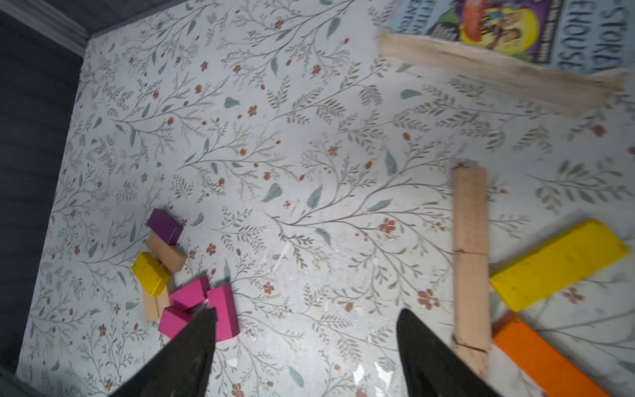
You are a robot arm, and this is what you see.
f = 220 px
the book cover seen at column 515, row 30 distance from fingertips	29.2 cm.
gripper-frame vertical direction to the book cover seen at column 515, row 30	Up.
